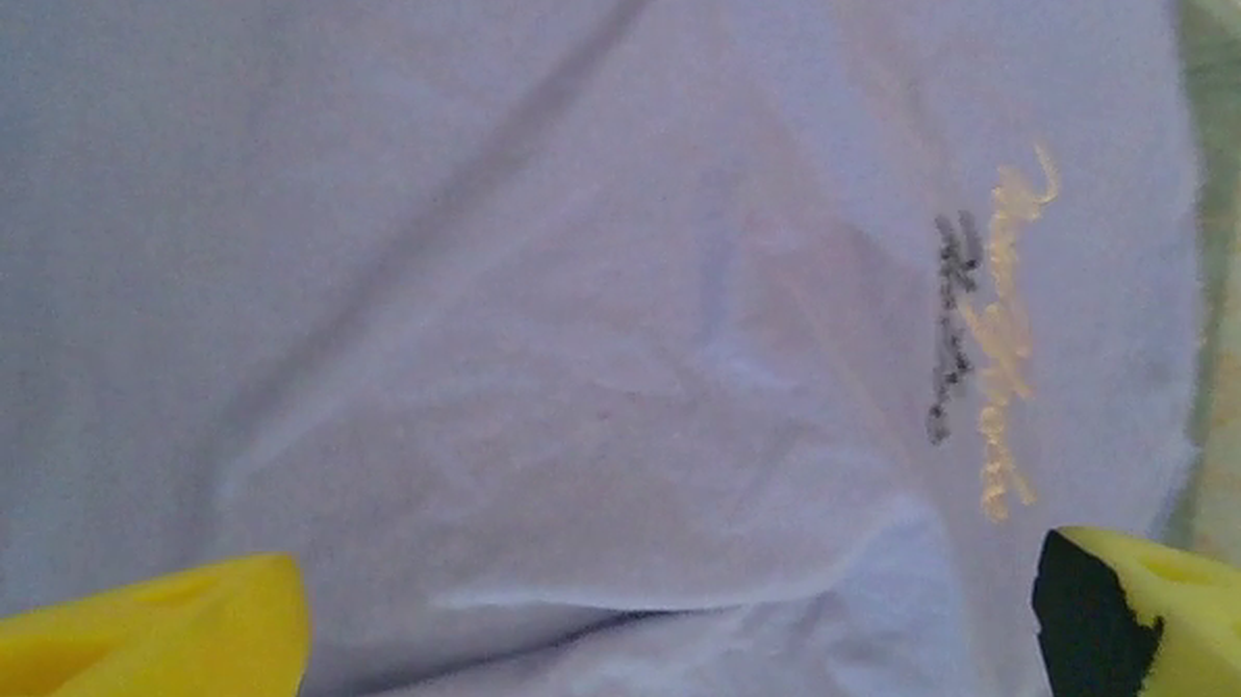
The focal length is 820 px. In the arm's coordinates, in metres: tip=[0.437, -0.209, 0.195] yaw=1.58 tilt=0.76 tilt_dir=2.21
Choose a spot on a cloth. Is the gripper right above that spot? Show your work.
Cloth: pixel (625, 186)
Going straight down, the gripper lands at: (301, 383)
Gap right in the picture ≈ 0.111 m
Gap up in the picture ≈ 0.059 m
Picture right, in the arm's axes = (cos(yaw), sin(yaw)) = (cos(1.58), sin(1.58)) = (-0.009, 1.000)
Picture up, in the arm's axes = (-sin(yaw), cos(yaw)) = (-1.000, -0.009)
Move = gap right × picture right + gap up × picture up = 0.111 × (-0.009, 1.000) + 0.059 × (-1.000, -0.009) = (-0.060, 0.110) m
New position = tip + move = (0.437, -0.209) + (-0.060, 0.110) = (0.377, -0.099) m
Length of the move = √((-0.060)² + 0.110²) = 0.125 m
Lined up (within 0.02 m)? 0.125 ≥ 0.02, so no
